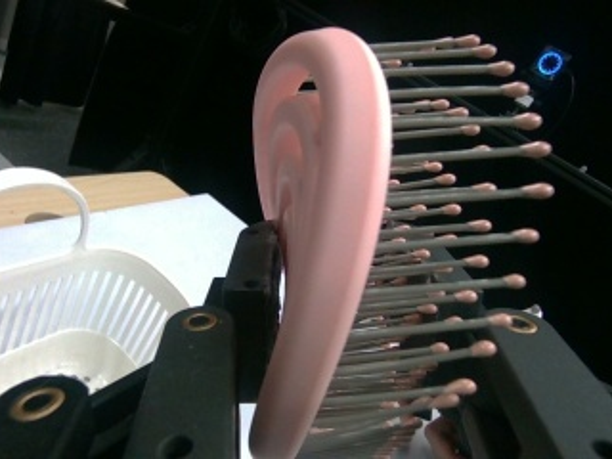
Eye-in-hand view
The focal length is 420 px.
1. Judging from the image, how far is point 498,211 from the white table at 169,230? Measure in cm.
Around 102.6 centimeters
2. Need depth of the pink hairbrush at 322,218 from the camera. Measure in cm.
Around 5.2 centimeters
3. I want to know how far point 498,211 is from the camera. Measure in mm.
Around 1225 millimeters
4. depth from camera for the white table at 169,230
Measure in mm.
Around 505 millimeters
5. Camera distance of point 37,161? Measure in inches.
Around 66.2 inches
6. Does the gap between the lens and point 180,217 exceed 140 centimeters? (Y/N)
N
